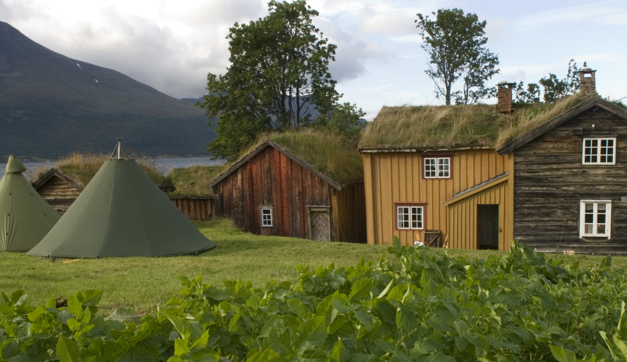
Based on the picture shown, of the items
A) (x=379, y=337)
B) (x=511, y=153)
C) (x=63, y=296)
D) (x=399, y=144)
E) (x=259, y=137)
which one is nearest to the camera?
(x=379, y=337)

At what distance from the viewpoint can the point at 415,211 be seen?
22.0 meters

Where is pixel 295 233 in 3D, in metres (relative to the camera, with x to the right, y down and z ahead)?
(-0.83, 2.48, 23.65)

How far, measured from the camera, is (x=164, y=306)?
2.28m

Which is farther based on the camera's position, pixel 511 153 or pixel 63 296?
pixel 511 153

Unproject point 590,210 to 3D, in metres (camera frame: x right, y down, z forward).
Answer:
(10.16, 1.09, 17.84)

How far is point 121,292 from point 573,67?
36666mm

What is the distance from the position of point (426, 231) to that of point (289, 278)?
40.4 feet

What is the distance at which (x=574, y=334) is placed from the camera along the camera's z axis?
1852 millimetres

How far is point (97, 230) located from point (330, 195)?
35.5 ft

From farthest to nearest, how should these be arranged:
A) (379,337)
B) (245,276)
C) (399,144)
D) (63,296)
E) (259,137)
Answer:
(259,137)
(399,144)
(245,276)
(63,296)
(379,337)

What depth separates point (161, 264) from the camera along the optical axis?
13.0m

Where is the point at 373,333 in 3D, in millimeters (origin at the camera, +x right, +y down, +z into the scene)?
(171, 434, 1423)

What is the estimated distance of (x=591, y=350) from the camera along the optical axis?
181 cm

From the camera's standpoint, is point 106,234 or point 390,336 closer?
point 390,336

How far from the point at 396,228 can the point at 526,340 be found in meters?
21.2

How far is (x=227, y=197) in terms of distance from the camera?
2537cm

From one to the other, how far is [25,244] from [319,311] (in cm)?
1778

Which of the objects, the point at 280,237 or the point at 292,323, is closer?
the point at 292,323

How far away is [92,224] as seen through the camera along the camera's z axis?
1484 cm

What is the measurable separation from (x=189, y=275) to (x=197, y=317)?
32.1 ft

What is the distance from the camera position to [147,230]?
1500 cm

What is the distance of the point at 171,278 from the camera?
10830 millimetres
